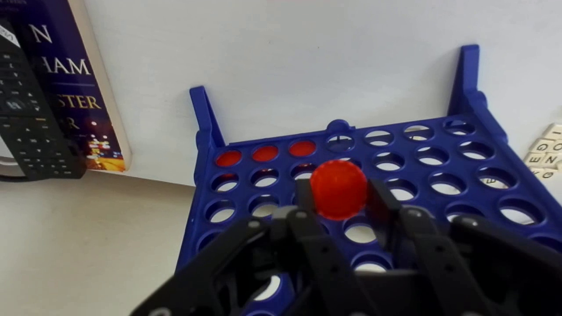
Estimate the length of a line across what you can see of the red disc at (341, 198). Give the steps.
Real size ≈ 3.2 cm
Edges: (333, 160), (346, 219)
Size in the image = √((346 - 333)² + (219 - 160)²) = 60 px
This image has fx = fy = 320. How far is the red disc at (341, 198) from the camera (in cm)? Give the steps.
Distance = focal length × real size / size in the image = 320 × 3.2 / 60 = 17.1 cm
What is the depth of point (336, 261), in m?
0.091
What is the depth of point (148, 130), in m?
0.355
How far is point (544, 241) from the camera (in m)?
0.199
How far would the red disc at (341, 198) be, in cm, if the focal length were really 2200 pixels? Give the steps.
Distance = focal length × real size / size in the image = 2200 × 3.2 / 60 = 117.3 cm
